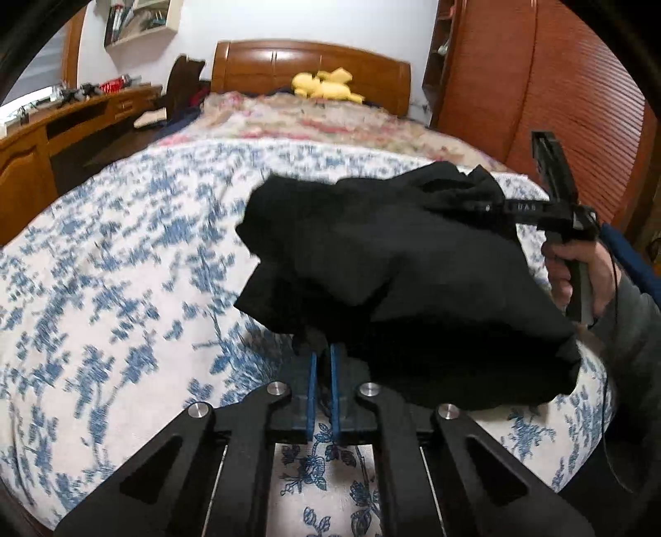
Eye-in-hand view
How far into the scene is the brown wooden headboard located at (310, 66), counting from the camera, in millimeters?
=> 1271
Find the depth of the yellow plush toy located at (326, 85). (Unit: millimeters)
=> 1252
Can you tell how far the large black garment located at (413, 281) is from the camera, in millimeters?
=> 107
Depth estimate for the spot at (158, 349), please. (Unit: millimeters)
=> 142
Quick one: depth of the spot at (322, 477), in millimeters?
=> 95
